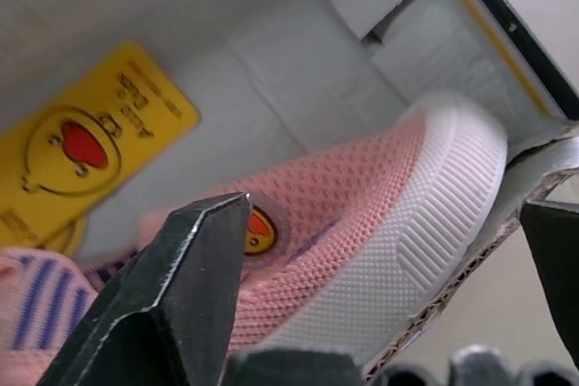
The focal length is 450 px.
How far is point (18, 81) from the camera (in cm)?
15.7
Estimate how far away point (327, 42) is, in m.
0.19
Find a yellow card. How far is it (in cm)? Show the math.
Pixel: (90, 138)
Edge pixels: (43, 111), (106, 194)
Size in pixels = sqrt((106 - 43)**2 + (194 - 111)**2) = 104 px
Actual size ~ 3.8 cm
Distance from the camera = focal length * actual size / size in pixels = 450 * 3.8 / 104 = 16.4 cm
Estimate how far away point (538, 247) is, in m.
0.09
